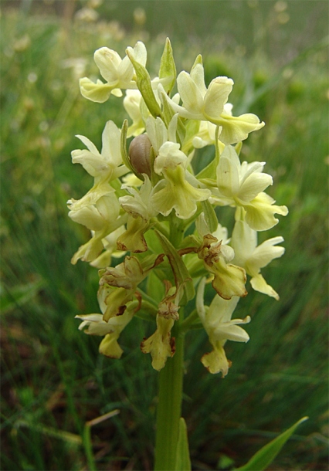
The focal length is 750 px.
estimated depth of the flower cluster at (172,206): 16 centimeters
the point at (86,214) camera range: 18 centimeters
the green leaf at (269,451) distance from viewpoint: 18 centimeters
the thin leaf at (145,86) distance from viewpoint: 17 centimeters
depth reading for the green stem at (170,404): 18 centimeters
